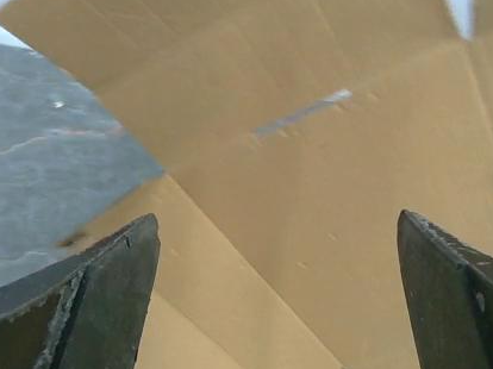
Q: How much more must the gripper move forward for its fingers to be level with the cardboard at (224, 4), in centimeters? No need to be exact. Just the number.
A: 11
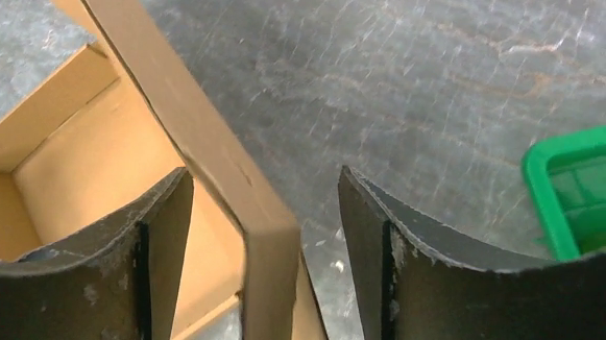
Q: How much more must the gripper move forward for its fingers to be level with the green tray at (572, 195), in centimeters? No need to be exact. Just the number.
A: 6
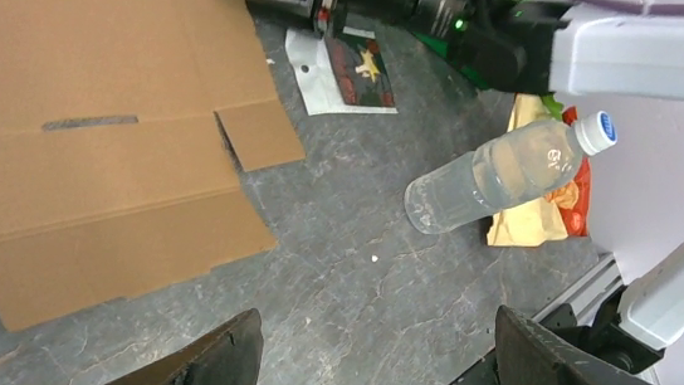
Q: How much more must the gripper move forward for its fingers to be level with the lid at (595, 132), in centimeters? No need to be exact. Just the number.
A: 24
